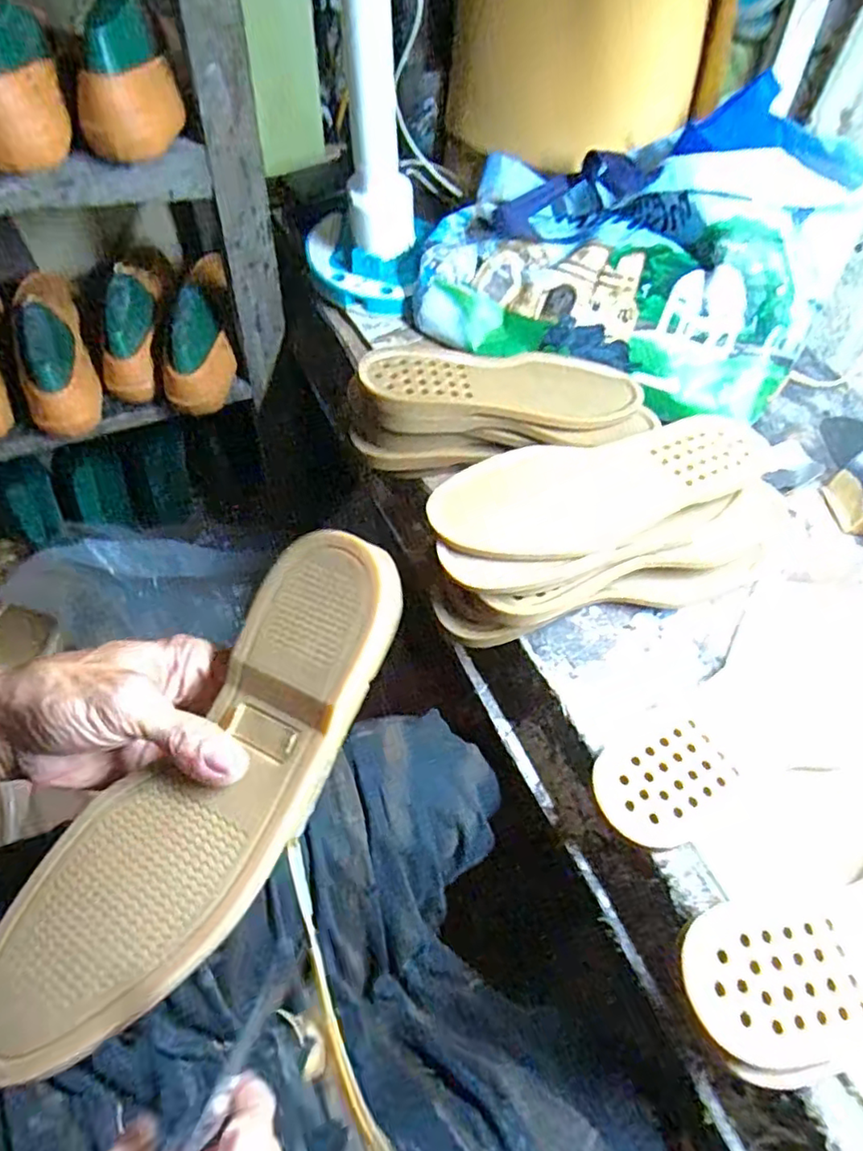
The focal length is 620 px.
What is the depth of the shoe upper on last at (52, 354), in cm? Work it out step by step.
Edges: (28, 274), (79, 438)
Actual size ≈ 20.8 cm
Size in the image = √((79 - 28)² + (438 - 274)²) = 172 px
Distance from the camera = focal length × actual size / size in the image = 620 × 20.8 / 172 = 75.0 cm
